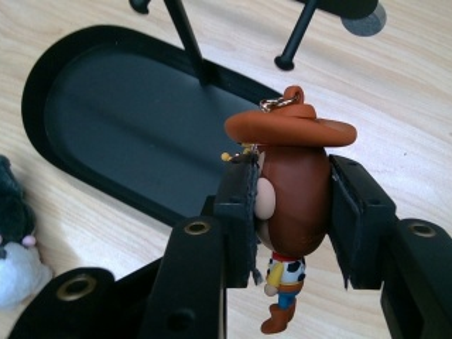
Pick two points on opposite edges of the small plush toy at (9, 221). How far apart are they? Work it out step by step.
Physical span: about 13.0 cm
Edge pixels: (9, 161), (9, 307)
Span in the image = 307 - 161 = 146 px
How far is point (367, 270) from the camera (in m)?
0.081
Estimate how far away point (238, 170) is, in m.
0.095
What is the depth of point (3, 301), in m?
0.250
